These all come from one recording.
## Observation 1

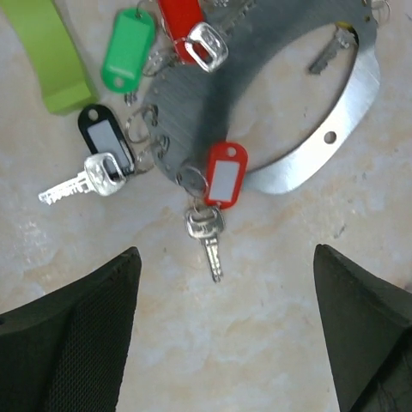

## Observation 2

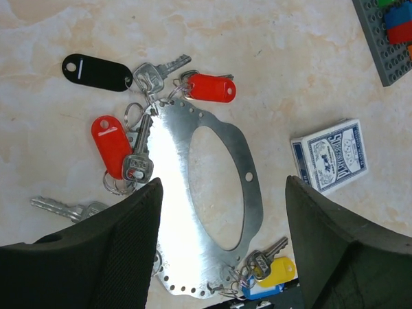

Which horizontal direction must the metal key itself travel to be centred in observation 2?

right

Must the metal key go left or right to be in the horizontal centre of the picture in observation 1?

left

